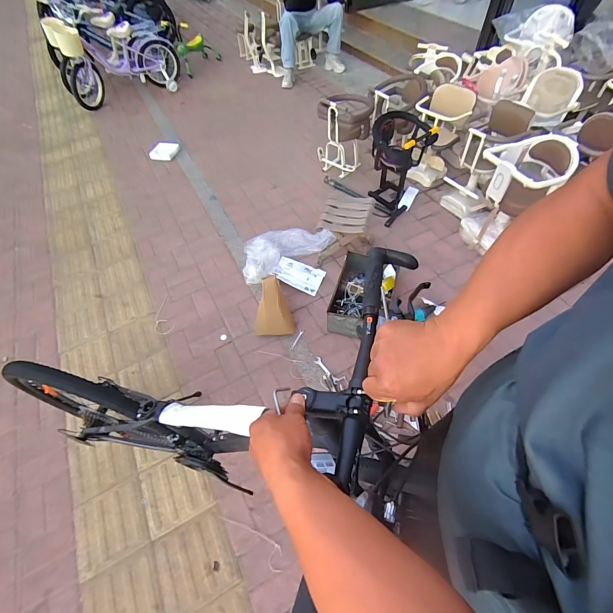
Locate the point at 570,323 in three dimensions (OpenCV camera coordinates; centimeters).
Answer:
(20.1, 1.3, 24.3)

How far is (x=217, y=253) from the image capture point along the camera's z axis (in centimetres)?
190.5

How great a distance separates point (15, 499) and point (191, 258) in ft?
4.19

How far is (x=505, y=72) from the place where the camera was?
5.917 ft

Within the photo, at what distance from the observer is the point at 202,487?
116.6 cm

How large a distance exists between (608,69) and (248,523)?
283.9 cm

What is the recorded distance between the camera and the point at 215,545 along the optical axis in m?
1.08

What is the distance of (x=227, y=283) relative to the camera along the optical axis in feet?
5.79

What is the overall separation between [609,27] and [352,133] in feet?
4.83

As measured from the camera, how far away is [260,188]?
2.18m

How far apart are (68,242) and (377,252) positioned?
7.090 ft

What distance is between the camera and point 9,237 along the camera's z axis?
1.97 metres

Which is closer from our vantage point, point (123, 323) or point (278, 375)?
point (278, 375)

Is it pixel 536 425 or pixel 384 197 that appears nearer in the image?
pixel 536 425

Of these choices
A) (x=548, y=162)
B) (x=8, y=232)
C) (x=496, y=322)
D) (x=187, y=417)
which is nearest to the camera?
(x=496, y=322)

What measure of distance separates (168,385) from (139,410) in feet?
2.10

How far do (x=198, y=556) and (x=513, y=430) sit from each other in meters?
1.19

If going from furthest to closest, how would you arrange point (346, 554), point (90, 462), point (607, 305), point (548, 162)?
point (548, 162), point (90, 462), point (346, 554), point (607, 305)

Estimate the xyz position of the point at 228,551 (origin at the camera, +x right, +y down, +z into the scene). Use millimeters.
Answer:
(-260, 819, 1066)

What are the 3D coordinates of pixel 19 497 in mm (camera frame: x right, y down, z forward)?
(-1060, 705, 1178)

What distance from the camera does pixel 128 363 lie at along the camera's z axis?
1.49 m

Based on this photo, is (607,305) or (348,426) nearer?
(607,305)

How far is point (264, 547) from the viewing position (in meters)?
1.08
